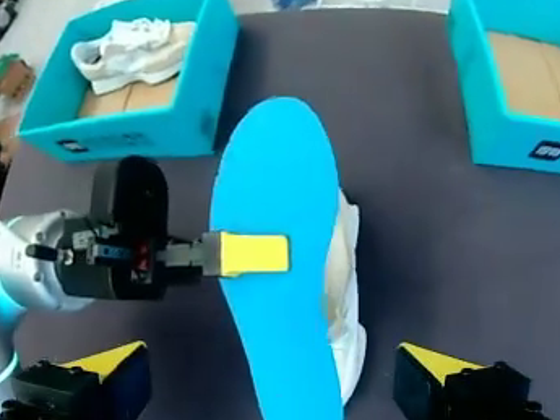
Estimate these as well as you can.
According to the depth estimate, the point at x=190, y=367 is 45.2 cm from the camera.
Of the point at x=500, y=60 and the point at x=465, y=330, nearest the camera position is the point at x=465, y=330.
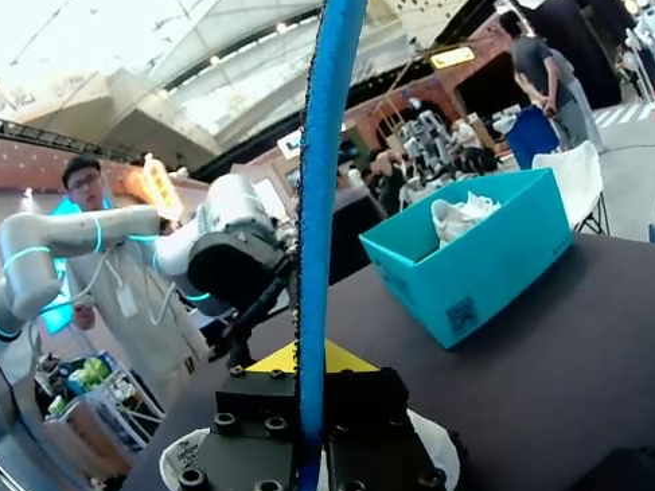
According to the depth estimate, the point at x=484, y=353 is 30.6 cm from the camera.
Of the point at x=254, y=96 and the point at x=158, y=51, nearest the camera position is the point at x=158, y=51.
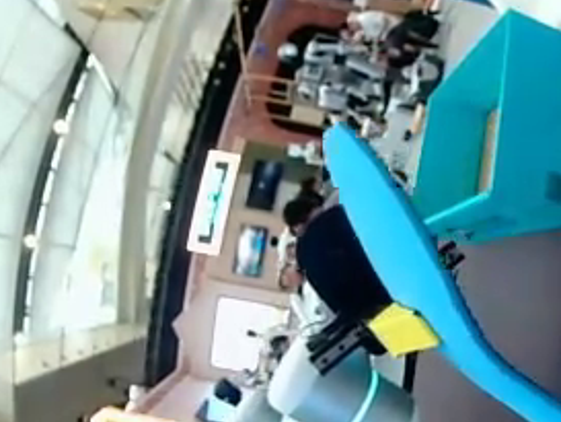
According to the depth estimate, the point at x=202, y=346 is 715.6 cm from the camera.
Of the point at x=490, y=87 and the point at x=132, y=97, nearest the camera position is the point at x=490, y=87.
